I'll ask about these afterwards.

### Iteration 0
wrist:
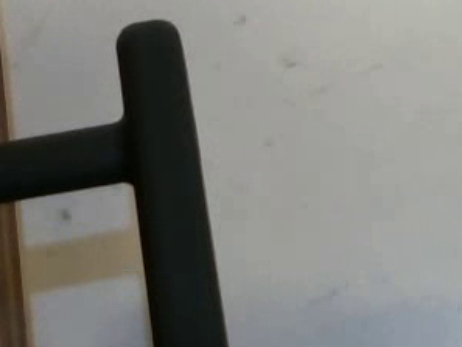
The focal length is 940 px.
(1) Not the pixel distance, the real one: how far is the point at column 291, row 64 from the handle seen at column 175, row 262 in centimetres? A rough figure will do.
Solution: 12
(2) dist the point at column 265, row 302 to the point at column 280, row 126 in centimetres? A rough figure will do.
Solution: 5

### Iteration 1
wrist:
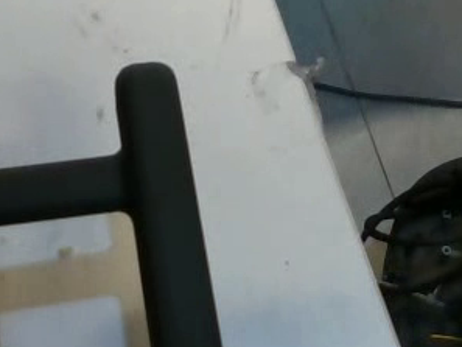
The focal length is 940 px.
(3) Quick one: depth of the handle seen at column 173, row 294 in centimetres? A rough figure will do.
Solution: 18
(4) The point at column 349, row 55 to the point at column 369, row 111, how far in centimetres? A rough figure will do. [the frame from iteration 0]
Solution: 2
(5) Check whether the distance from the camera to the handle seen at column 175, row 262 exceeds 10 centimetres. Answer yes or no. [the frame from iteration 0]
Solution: yes
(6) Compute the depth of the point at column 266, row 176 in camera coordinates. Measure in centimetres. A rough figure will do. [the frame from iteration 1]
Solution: 29
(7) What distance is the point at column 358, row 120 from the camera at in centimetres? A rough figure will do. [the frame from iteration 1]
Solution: 93
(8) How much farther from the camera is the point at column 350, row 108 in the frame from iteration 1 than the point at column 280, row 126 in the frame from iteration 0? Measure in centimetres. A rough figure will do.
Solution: 66
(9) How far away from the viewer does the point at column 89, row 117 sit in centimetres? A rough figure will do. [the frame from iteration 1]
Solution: 29
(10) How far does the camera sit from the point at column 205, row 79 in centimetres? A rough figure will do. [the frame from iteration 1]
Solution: 30
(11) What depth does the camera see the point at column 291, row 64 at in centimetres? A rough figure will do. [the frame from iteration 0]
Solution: 28
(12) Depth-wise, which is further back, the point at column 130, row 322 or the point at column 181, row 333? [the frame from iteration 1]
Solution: point at column 130, row 322
